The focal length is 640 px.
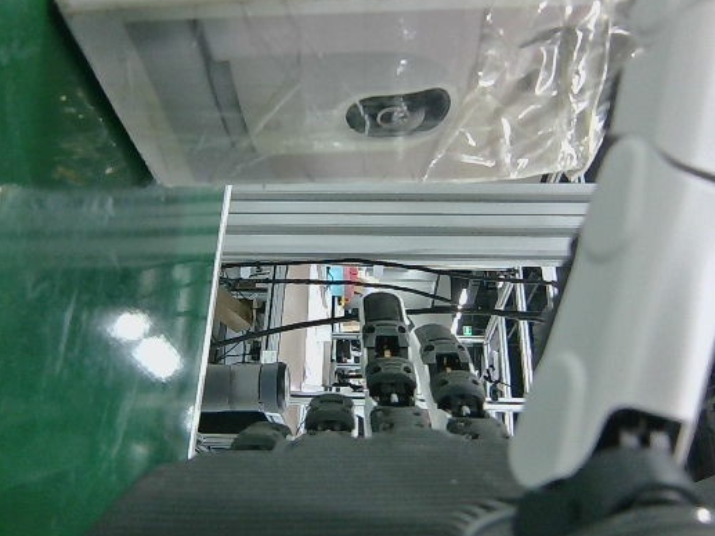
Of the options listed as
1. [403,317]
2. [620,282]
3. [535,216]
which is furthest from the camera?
[535,216]

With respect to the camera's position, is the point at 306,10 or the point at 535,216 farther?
the point at 535,216

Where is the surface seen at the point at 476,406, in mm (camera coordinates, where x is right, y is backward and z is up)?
(39, -212, -45)

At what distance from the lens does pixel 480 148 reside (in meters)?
0.214

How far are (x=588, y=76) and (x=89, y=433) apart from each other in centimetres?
17.5

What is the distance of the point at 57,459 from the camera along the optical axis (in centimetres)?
16.3

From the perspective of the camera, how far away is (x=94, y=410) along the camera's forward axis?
18.5 cm

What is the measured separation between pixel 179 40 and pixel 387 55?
0.185 ft

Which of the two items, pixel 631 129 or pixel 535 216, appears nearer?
pixel 631 129

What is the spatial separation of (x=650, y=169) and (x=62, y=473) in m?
0.160

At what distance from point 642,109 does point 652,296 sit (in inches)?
0.79

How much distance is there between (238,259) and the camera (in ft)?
1.642

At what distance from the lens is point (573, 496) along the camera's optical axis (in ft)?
0.218

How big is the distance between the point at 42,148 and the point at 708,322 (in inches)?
5.85

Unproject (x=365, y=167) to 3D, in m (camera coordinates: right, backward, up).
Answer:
(0.003, -0.224, 0.035)

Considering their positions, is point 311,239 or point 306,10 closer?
point 306,10

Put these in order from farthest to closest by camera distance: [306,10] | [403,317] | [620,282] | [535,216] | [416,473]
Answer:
[535,216]
[403,317]
[306,10]
[416,473]
[620,282]

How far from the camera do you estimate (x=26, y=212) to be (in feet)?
0.482

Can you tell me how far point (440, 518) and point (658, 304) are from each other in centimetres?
3.7

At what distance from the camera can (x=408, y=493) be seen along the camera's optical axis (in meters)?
0.085

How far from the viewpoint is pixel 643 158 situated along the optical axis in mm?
68

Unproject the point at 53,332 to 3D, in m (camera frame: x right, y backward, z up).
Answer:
(-0.077, -0.160, -0.016)

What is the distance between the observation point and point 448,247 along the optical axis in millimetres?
491
